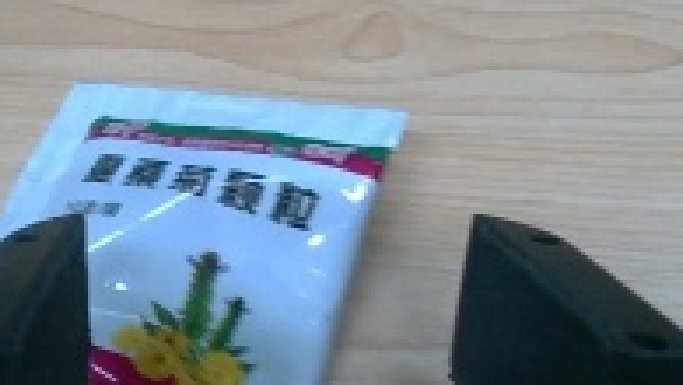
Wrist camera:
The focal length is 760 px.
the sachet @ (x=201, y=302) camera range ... 118 mm.
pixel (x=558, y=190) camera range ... 142 mm.
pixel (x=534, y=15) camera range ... 167 mm.
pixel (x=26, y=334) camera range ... 66 mm.
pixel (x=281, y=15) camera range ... 168 mm.
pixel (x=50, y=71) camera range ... 158 mm.
